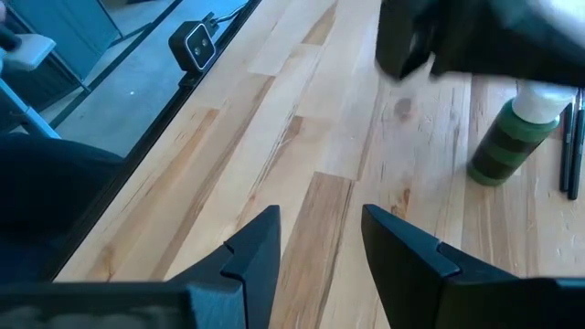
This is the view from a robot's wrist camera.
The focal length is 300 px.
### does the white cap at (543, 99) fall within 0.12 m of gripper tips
No

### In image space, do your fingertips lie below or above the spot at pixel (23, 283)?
Above

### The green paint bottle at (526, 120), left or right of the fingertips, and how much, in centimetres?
Right 14.1 cm

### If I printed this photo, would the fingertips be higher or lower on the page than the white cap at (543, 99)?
Lower

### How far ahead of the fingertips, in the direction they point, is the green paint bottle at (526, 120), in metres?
0.096 m

